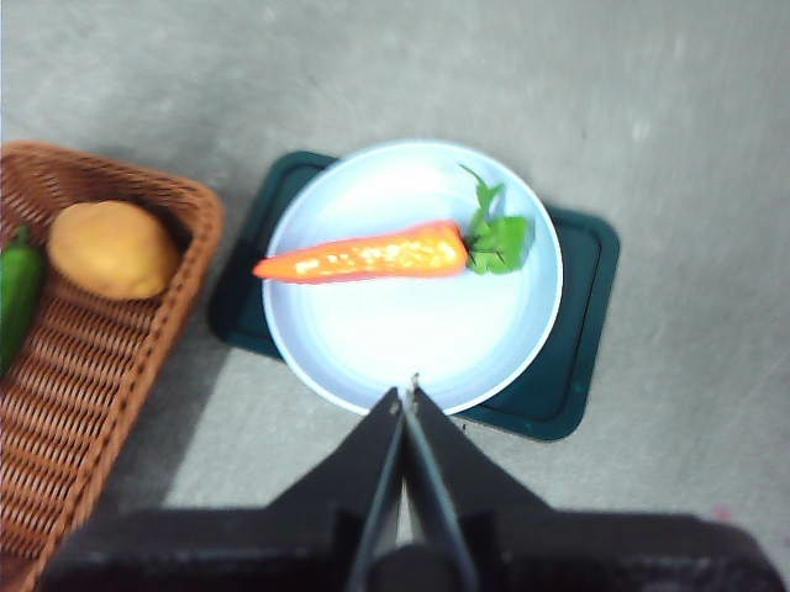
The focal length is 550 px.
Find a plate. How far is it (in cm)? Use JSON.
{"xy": [467, 329], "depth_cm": 37.8}
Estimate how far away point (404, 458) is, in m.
0.11
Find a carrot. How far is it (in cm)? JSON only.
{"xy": [428, 249], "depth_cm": 35.9}
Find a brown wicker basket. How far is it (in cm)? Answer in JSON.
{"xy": [78, 382], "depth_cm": 38.1}
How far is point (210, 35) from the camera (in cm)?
50.1
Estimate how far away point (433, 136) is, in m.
0.44
